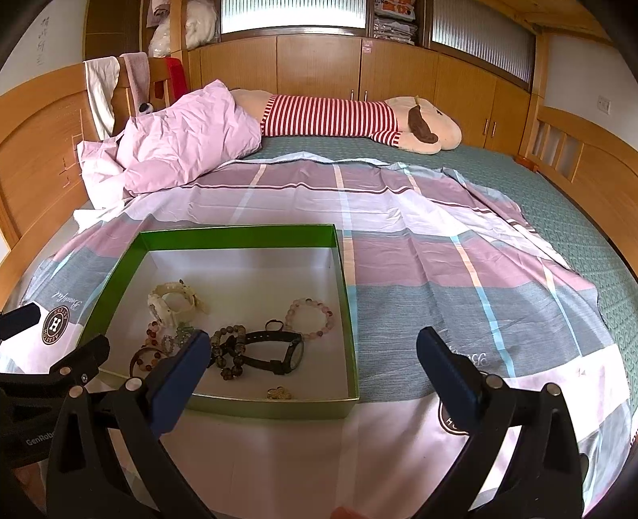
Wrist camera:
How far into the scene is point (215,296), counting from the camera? 29.8 centimetres
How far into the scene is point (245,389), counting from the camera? 21.1 centimetres
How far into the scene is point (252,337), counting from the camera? 24.7 centimetres
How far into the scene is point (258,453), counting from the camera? 16.5 centimetres
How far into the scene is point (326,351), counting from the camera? 24.8 centimetres
